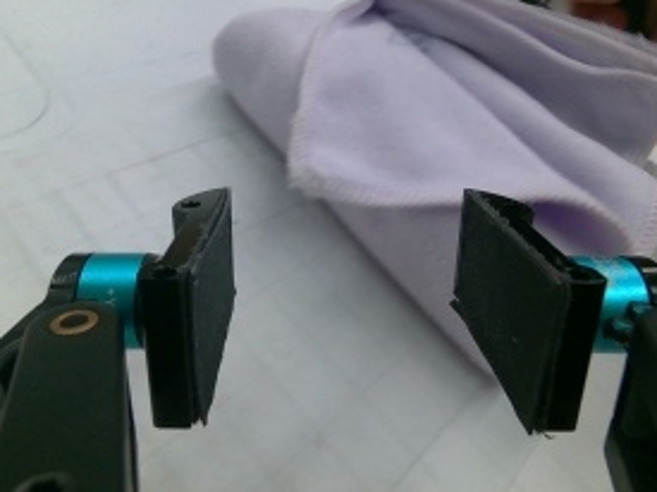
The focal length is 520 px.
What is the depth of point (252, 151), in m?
0.229
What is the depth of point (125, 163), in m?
0.203
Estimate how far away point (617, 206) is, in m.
0.172
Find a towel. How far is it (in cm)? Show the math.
Position in the image: (512, 70)
Opposite edges: (352, 229), (557, 15)
Apparent size = sqrt((557 - 352)**2 + (229 - 15)**2) = 296 px
Actual size ~ 11.4 cm
Distance = focal length * actual size / apparent size = 520 * 11.4 / 296 = 20.0 cm
